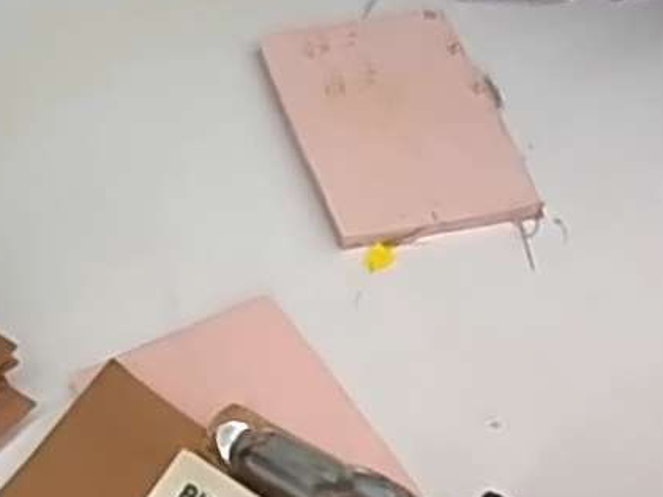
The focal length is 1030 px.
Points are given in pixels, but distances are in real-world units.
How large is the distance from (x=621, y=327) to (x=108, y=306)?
0.241 metres

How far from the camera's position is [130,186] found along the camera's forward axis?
0.549 metres

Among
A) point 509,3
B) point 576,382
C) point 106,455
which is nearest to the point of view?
point 106,455

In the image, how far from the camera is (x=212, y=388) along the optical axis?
456mm

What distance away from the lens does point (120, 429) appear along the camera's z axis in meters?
0.439

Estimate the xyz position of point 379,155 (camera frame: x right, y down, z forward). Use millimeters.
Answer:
(25, -50, 562)

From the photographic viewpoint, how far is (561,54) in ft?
2.065

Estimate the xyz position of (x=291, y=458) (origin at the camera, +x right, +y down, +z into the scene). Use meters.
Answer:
(-0.016, 0.082, 0.407)

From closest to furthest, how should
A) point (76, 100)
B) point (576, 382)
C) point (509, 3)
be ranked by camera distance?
1. point (576, 382)
2. point (76, 100)
3. point (509, 3)

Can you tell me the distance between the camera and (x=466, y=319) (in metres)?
0.502

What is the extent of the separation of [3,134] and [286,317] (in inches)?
8.24

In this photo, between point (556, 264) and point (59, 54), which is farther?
point (59, 54)

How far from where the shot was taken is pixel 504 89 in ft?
1.992

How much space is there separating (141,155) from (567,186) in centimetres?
22.7

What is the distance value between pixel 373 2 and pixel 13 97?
0.780 ft

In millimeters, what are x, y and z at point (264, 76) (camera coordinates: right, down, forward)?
(-40, -102, 611)

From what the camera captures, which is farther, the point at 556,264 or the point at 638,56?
the point at 638,56

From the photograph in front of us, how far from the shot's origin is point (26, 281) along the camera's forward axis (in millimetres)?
495

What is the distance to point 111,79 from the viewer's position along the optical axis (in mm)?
620

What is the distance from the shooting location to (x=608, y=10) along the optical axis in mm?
670

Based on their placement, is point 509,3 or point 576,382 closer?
point 576,382

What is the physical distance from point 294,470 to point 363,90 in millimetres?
264

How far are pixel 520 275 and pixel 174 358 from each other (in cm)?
17.5
